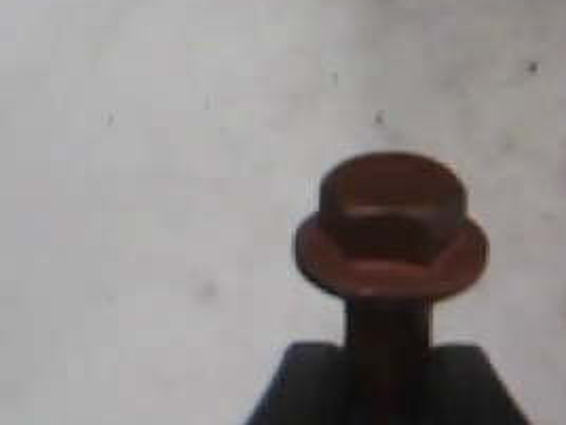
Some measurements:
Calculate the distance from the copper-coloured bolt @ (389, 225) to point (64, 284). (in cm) 27.4
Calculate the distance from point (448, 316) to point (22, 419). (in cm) 14.4
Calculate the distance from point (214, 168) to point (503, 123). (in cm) 10.0
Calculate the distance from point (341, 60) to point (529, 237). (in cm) 8.8
